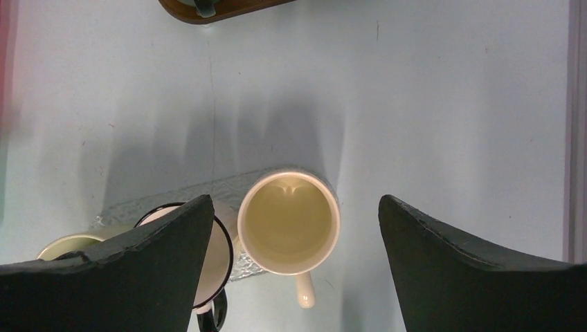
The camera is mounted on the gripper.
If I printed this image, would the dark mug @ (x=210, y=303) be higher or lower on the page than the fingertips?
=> lower
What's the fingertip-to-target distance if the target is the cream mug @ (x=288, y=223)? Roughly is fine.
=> approx. 19 centimeters
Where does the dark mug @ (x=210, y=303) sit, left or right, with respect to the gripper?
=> left
